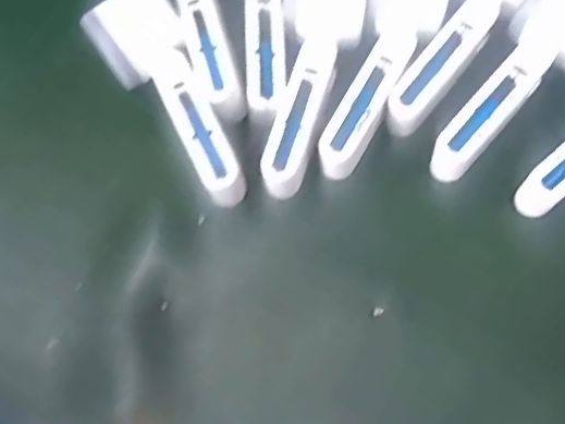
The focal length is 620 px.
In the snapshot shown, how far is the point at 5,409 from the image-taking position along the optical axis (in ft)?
1.171

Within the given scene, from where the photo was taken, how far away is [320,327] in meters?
0.402

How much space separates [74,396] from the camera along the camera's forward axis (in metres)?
0.367

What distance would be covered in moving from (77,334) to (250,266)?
113 mm

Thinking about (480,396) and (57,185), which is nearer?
(480,396)

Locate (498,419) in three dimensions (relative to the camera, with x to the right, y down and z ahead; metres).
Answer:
(0.131, 0.126, 0.382)

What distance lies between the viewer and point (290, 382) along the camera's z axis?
39.5cm

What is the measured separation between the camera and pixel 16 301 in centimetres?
39.2

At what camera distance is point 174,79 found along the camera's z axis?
39.5 cm

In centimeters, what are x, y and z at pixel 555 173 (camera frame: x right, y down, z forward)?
(16.0, -2.2, 35.9)

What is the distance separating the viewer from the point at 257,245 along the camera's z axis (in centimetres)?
40.1

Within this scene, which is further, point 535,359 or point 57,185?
point 57,185

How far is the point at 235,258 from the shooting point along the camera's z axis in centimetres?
39.9

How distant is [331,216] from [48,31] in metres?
0.260

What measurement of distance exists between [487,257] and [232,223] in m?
0.166

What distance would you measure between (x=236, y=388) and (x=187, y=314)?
5.5 cm

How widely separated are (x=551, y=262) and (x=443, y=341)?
85 mm

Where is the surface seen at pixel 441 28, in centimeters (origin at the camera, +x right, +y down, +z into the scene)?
(10.6, -12.1, 40.4)

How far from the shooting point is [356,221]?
40.9cm

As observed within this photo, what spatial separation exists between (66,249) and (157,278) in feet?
0.220
